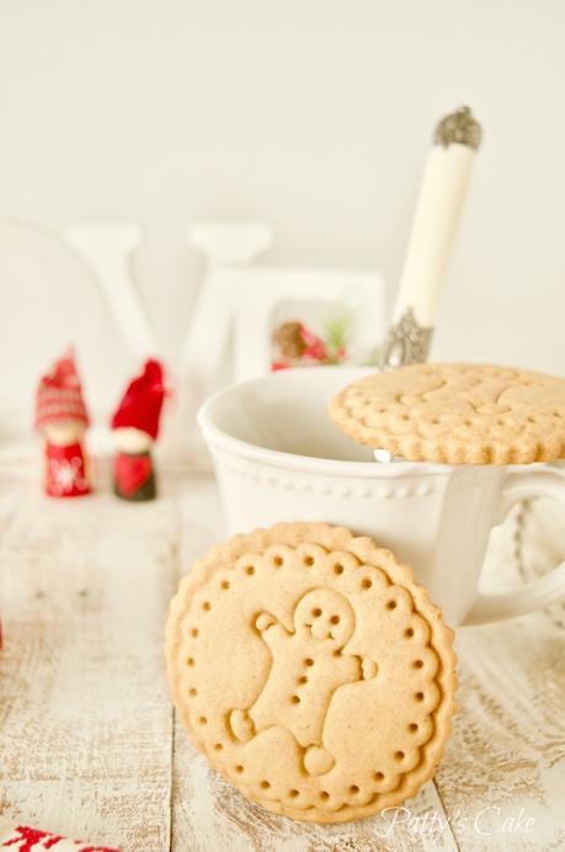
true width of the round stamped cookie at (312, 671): 6.9 centimetres
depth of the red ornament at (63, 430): 55.2 centimetres
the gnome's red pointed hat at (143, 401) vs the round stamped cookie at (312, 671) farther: the gnome's red pointed hat
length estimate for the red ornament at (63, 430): 5.4 centimetres
